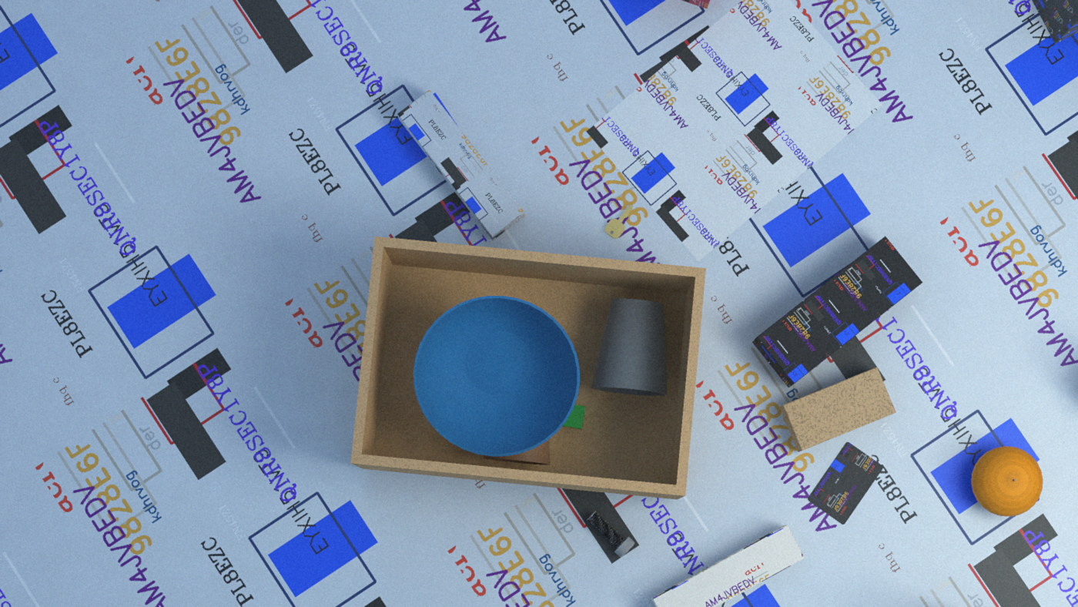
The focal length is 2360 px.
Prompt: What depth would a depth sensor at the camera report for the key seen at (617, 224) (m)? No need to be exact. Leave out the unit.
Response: 2.9

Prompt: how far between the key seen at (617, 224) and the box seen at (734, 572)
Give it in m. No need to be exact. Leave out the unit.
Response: 0.4

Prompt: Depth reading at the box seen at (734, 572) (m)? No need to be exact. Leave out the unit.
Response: 2.8

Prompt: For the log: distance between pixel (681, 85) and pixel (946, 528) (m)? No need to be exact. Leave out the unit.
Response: 0.6

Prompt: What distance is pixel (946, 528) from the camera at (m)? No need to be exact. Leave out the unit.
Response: 2.8

